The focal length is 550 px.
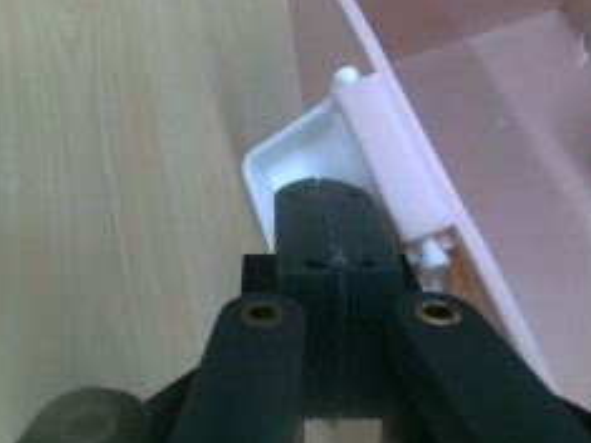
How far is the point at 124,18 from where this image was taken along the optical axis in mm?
281

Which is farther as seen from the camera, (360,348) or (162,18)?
(162,18)

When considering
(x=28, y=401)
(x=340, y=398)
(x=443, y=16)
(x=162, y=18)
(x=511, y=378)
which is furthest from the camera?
(x=162, y=18)

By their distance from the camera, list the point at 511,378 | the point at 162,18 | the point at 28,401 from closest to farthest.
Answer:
the point at 511,378, the point at 28,401, the point at 162,18

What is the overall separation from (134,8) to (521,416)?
28.5 cm

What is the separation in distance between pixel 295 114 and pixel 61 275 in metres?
0.124

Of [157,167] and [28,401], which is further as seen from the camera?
[157,167]

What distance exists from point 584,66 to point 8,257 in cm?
26.6

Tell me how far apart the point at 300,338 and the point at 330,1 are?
7.3 centimetres

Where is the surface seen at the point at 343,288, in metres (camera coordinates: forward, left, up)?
(0.080, -0.007, -0.009)

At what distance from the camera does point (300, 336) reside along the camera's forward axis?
0.226 ft

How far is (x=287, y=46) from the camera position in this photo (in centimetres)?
26.5

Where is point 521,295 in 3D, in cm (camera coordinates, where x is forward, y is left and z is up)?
(20.7, -8.3, -2.7)

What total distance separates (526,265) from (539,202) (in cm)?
2.7

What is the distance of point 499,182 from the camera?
0.739ft

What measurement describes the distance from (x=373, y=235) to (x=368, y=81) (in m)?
0.037

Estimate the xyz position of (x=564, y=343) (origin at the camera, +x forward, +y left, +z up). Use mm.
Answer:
(200, -95, -43)

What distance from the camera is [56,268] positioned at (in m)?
0.230

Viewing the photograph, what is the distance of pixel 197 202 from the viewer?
23.6 cm

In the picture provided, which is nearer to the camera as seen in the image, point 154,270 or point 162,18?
point 154,270

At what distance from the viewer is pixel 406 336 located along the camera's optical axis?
70mm

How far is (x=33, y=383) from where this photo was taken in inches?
8.33

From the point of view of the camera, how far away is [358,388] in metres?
0.083
